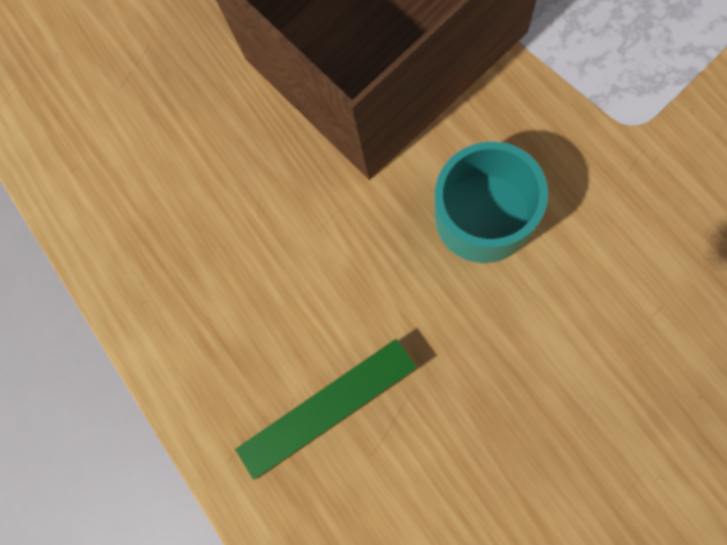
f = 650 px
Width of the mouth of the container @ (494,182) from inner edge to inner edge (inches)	2.0
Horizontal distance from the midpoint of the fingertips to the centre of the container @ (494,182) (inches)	6.6
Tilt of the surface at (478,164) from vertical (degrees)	1
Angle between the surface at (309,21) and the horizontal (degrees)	0
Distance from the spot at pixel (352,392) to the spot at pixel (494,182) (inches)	6.0
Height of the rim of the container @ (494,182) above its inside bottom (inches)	1.5
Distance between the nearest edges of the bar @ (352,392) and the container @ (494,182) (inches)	2.4
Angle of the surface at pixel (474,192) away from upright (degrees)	90
